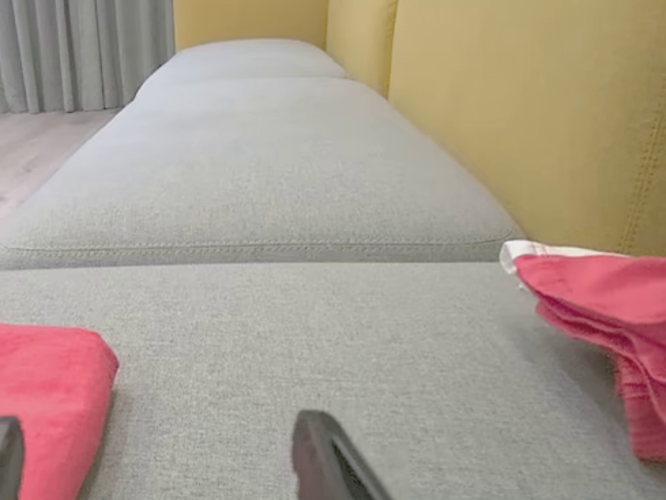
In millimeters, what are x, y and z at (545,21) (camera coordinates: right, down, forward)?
(203, -223, 803)

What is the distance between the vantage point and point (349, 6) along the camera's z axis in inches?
86.97

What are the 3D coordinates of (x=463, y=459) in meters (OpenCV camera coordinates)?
(0.051, 0.081, 0.272)

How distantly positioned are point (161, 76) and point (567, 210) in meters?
1.417

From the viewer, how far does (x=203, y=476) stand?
0.243m

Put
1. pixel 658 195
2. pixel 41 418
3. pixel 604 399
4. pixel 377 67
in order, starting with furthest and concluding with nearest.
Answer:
pixel 377 67 > pixel 658 195 > pixel 604 399 > pixel 41 418

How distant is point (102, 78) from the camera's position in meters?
3.572

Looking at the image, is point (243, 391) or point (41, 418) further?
point (243, 391)

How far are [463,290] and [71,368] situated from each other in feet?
0.857

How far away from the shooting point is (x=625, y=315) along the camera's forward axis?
0.284m

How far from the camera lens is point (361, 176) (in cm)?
76.1

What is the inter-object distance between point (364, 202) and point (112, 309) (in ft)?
1.213

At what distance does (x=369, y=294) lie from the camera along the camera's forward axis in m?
0.428

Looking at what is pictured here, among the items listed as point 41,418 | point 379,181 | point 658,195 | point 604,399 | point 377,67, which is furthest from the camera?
point 377,67

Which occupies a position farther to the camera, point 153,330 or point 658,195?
point 658,195

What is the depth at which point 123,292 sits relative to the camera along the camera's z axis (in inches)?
16.10

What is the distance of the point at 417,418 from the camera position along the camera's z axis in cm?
29.4

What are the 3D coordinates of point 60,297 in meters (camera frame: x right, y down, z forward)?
(-0.165, 0.026, 0.394)

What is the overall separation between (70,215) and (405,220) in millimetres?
328

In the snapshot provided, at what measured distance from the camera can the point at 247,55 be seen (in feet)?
6.904

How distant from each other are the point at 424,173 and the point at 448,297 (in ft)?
1.262

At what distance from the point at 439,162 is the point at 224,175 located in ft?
0.840

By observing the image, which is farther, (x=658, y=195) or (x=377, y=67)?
(x=377, y=67)
